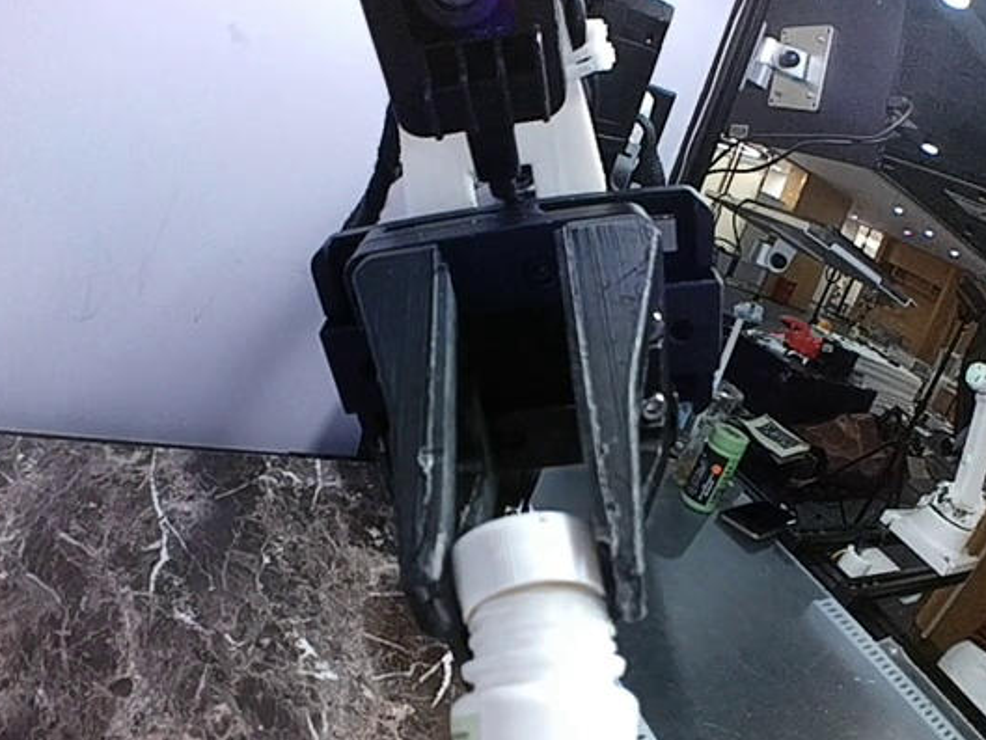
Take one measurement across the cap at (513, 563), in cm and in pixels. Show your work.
Real size: about 2.2 cm
Edges: (453, 574), (596, 548)
Size in the image = sqrt((596 - 453)^2 + (574 - 548)^2) = 145 px
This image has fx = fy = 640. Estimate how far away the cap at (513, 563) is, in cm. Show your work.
Depth = focal length * real size / size in the image = 640 * 2.2 / 145 = 9.7 cm
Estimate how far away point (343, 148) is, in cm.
55.4
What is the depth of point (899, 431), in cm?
362.3
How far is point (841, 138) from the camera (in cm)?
59.7
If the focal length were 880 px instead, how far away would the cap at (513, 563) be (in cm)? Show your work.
Depth = focal length * real size / size in the image = 880 * 2.2 / 145 = 13.4 cm
